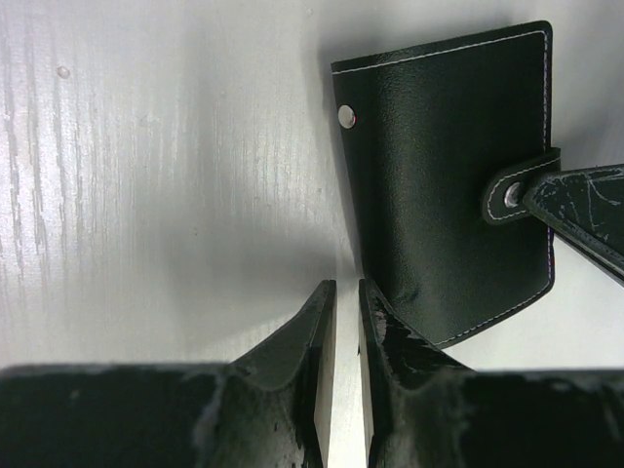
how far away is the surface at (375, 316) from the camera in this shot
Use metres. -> 0.104 metres
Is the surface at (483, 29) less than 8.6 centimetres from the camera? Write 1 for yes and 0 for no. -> 0
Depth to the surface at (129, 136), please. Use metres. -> 0.118 metres
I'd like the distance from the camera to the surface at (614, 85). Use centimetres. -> 16.9 centimetres
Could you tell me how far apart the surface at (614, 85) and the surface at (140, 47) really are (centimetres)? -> 18.5 centimetres
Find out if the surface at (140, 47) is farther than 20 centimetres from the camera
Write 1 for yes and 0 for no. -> 0
